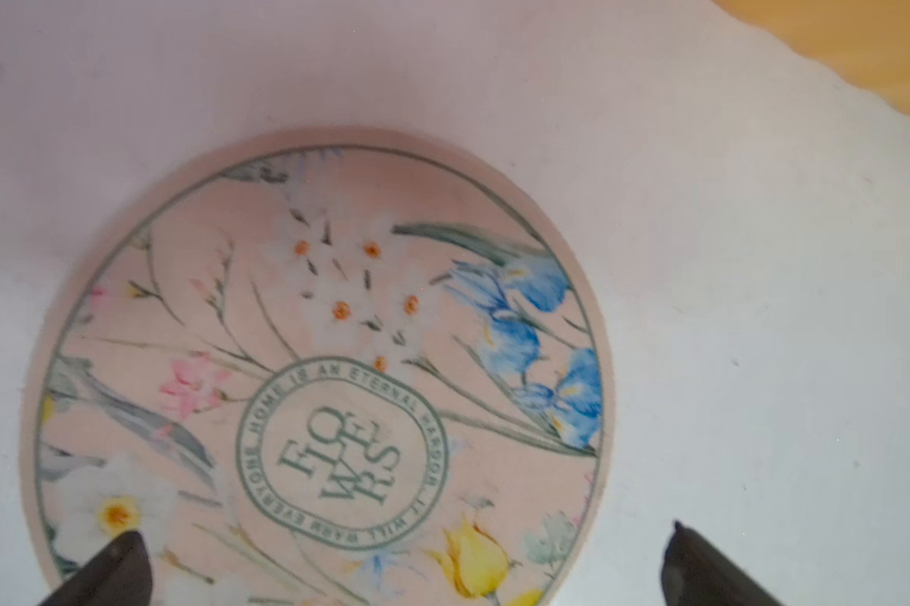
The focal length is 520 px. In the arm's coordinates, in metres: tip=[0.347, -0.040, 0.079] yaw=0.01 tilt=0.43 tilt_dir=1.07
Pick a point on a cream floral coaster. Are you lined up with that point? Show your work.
Cream floral coaster: at (314, 424)
Where the gripper would land: (352, 429)
Gap right in the image ≈ -0.011 m
Gap up in the image ≈ 0.002 m
Image right, in the arm's axes = (cos(yaw), sin(yaw)) = (cos(0.01), sin(0.01)) = (1.000, 0.010)
Image up, in the arm's axes = (-sin(yaw), cos(yaw)) = (-0.010, 1.000)
Move = gap right × image right + gap up × image up = -0.011 × (1.000, 0.010) + 0.002 × (-0.010, 1.000) = (-0.011, 0.002) m
Target = tip + move = (0.347, -0.040) + (-0.011, 0.002) = (0.336, -0.038) m
Length of the move = √((-0.011)² + 0.002²) = 0.011 m
Lined up (within 0.02 m)? 0.011 < 0.02, so yes
